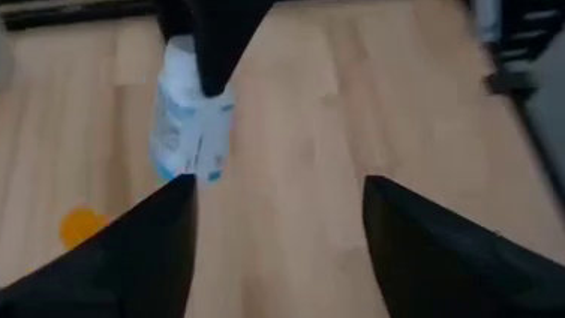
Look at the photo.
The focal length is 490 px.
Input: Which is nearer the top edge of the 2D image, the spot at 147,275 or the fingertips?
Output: The fingertips.
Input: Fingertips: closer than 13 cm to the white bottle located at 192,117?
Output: No.
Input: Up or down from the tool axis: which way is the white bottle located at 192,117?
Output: Down.
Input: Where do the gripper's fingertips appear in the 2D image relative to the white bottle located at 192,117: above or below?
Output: Below.
